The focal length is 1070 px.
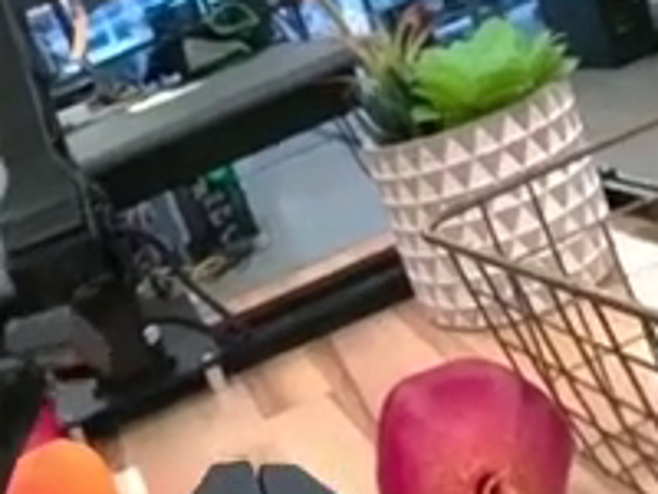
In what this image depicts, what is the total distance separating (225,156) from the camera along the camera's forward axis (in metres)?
1.087

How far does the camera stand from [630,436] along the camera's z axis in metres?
0.499

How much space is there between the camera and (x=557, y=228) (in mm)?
652

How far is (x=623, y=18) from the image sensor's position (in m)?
4.627

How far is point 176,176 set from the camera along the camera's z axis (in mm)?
1074

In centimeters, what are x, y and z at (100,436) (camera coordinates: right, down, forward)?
(-16.0, 13.2, 72.5)

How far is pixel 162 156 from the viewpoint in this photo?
3.505 ft

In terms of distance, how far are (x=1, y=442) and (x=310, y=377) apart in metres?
0.257

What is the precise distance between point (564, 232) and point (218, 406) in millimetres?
243

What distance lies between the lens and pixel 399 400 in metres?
0.441

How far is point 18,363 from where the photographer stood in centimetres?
48.9

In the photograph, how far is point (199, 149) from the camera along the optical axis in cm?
107.8

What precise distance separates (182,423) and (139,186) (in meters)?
0.417

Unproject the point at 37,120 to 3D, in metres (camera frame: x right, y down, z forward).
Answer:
(-0.161, -0.070, 0.577)

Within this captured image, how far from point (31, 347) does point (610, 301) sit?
259mm

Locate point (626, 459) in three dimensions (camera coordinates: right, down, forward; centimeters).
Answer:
(12.7, 9.3, 48.1)
